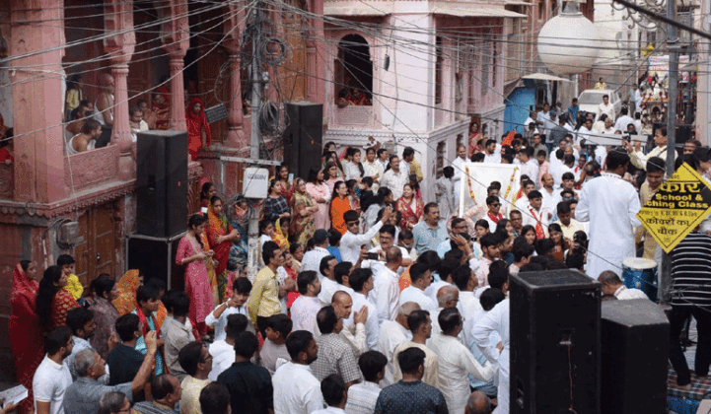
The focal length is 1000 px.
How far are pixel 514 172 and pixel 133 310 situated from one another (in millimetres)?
6546

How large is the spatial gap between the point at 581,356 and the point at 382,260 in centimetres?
433

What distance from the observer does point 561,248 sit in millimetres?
11125

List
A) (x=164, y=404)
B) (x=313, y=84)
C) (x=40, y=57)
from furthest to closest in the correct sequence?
(x=313, y=84) > (x=40, y=57) > (x=164, y=404)

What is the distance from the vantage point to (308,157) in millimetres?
14453

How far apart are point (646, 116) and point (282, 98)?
15783 mm

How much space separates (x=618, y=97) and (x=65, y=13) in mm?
25162

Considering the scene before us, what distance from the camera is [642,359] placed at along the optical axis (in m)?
5.92

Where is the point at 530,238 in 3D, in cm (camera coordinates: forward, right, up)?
(1084, 189, -34)

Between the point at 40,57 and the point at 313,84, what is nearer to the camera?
the point at 40,57

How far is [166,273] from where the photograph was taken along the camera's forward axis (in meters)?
12.0

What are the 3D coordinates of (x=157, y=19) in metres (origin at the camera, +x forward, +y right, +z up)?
(14.10, -2.79, 2.64)

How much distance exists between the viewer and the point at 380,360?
6730 millimetres

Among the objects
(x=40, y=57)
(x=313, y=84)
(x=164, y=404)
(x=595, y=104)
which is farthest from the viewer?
(x=595, y=104)

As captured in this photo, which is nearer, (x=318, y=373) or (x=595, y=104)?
(x=318, y=373)

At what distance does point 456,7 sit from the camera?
2181cm

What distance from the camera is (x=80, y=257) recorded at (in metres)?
11.5

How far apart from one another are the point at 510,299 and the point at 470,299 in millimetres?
2338

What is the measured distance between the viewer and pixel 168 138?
1195cm

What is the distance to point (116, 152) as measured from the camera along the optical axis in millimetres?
12352

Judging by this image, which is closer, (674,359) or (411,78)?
(674,359)

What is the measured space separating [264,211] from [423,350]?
232 inches

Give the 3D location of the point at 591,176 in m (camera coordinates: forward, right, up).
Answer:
(15.15, 3.56, 0.45)
